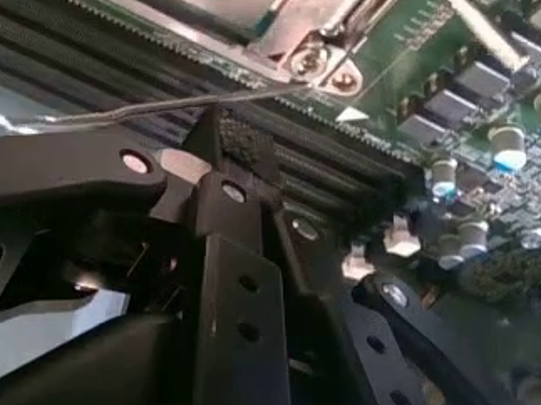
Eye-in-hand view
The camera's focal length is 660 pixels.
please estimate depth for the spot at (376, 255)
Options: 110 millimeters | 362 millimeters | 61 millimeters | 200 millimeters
200 millimeters
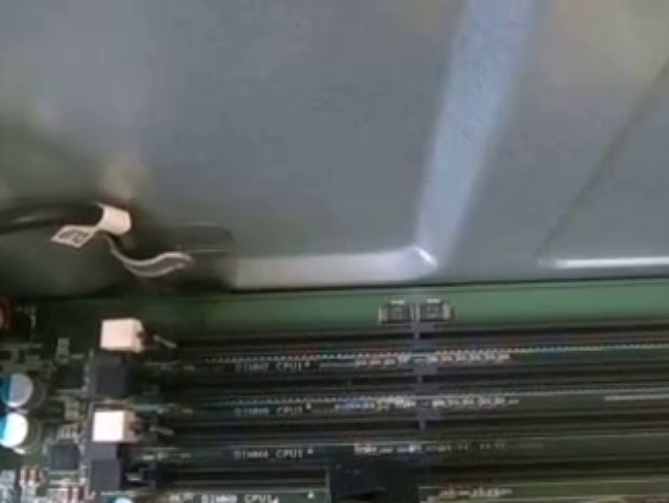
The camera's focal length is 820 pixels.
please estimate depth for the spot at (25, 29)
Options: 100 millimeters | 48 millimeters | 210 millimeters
100 millimeters
